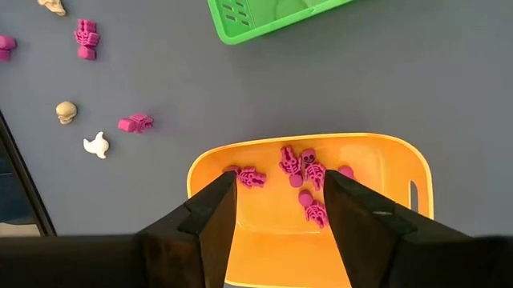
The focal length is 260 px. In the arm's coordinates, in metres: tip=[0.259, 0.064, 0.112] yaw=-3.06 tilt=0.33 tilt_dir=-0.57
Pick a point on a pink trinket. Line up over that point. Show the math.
Pink trinket: at (291, 161)
Where the gripper would land: (302, 145)
Gap right in the picture ≈ -0.009 m
Gap up in the picture ≈ -0.011 m
Picture right, in the arm's axes = (cos(yaw), sin(yaw)) = (cos(-3.06), sin(-3.06)) = (-0.997, -0.082)
Picture up, in the arm's axes = (-sin(yaw), cos(yaw)) = (0.082, -0.997)
Move = gap right * picture right + gap up * picture up = -0.009 * (-0.997, -0.082) + (-0.011) * (0.082, -0.997) = (0.008, 0.012) m
Target = tip + move = (0.259, 0.064) + (0.008, 0.012) = (0.267, 0.076) m
Length of the move = sqrt(0.008^2 + 0.012^2) = 0.014 m
Lined up before moving (within 0.02 m)? 0.014 < 0.02, so yes
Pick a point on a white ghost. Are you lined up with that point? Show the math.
White ghost: at (97, 146)
Where the gripper would land: (302, 145)
Gap right in the picture ≈ -0.200 m
Gap up in the picture ≈ -0.008 m
Picture right, in the arm's axes = (cos(yaw), sin(yaw)) = (cos(-3.06), sin(-3.06)) = (-0.997, -0.082)
Picture up, in the arm's axes = (-sin(yaw), cos(yaw)) = (0.082, -0.997)
Move = gap right * picture right + gap up * picture up = -0.200 * (-0.997, -0.082) + (-0.008) * (0.082, -0.997) = (0.199, 0.024) m
Target = tip + move = (0.259, 0.064) + (0.199, 0.024) = (0.458, 0.088) m
Length of the move = sqrt(0.199^2 + 0.024^2) = 0.200 m
Lined up (within 0.02 m)? 0.200 >= 0.02, so no
